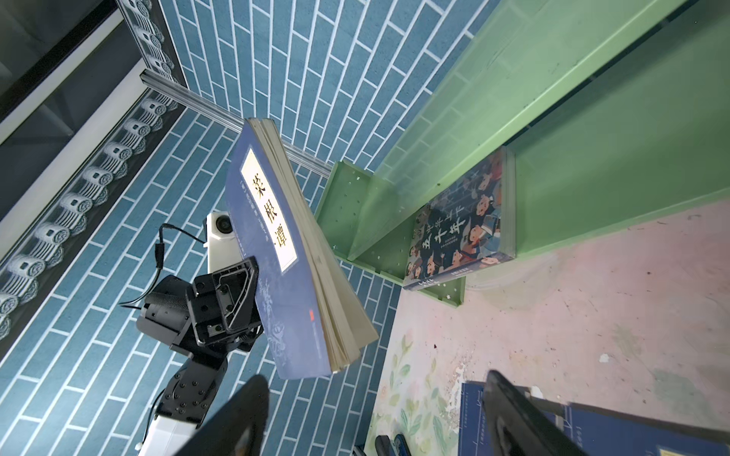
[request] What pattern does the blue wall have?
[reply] It has rectangular brick-like tiles separated by pale lines.
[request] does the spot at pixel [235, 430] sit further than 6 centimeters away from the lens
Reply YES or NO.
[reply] YES
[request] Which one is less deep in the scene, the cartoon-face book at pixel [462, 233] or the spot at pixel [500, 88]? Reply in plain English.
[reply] Of the cartoon-face book at pixel [462, 233] and the spot at pixel [500, 88], the lower depth value goes to the spot at pixel [500, 88].
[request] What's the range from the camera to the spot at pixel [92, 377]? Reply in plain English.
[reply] Relative to the camera, the spot at pixel [92, 377] sits at a depth of 57.5 centimeters.
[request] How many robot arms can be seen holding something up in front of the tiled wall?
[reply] One
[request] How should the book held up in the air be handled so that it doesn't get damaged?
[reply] Keep a firm grip on its spine and move it slowly, so it doesn't slip or let its loose pages flop open.
